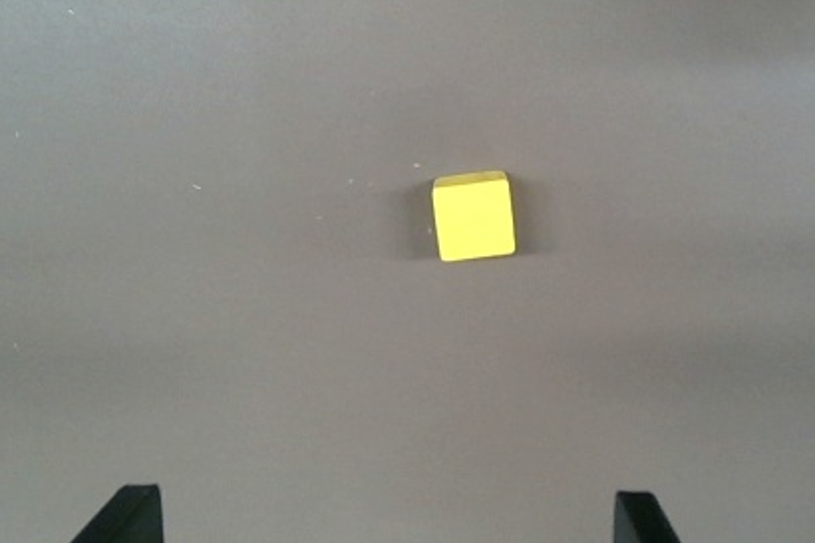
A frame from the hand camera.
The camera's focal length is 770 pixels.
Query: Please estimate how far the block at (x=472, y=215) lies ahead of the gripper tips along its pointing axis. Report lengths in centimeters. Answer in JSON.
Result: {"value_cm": 32.0}
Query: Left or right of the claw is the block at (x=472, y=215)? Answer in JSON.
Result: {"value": "right"}
